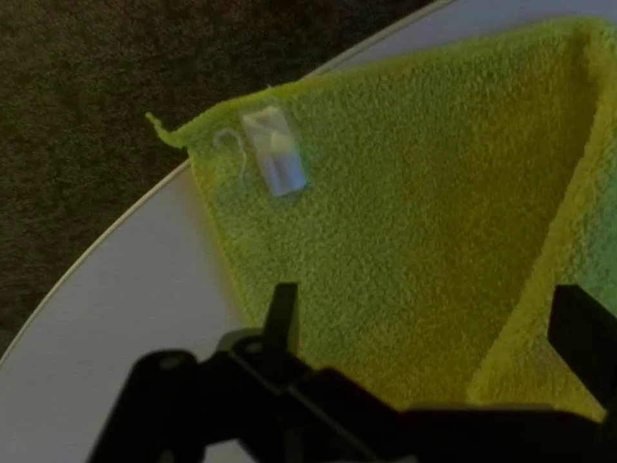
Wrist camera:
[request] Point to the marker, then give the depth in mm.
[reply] I can't spot any marker.
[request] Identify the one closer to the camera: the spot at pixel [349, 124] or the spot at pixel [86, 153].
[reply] The spot at pixel [349, 124] is the nearer one.
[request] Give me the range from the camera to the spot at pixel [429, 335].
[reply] About 229 mm from the camera.
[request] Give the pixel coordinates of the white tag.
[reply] [274, 151]
